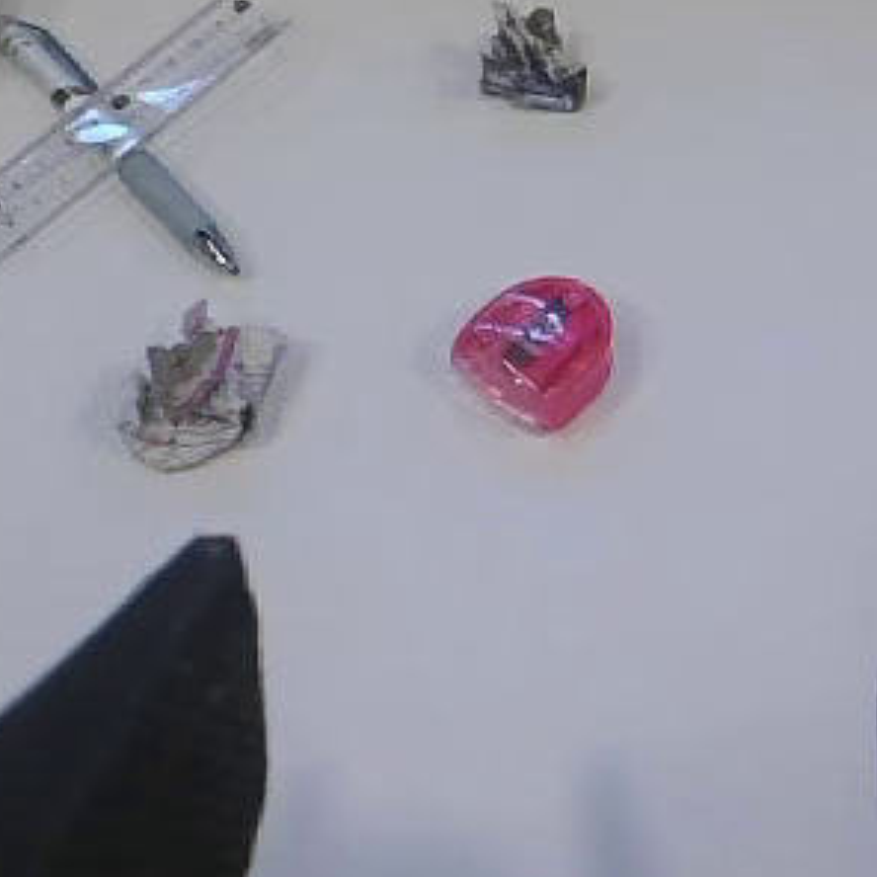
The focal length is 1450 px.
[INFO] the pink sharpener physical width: 3.9 cm
